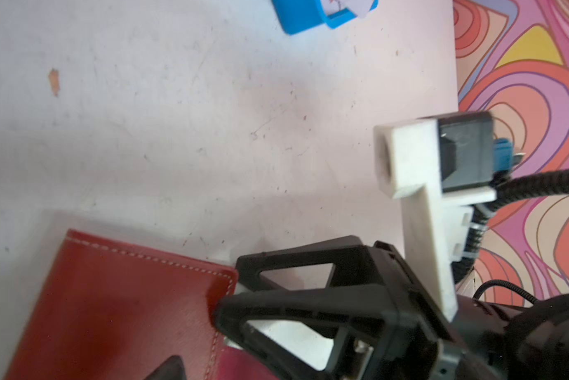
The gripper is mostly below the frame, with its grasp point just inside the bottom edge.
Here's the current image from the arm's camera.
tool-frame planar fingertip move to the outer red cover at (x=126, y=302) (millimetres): left 74 and up 11
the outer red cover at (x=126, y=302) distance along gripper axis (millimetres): 21
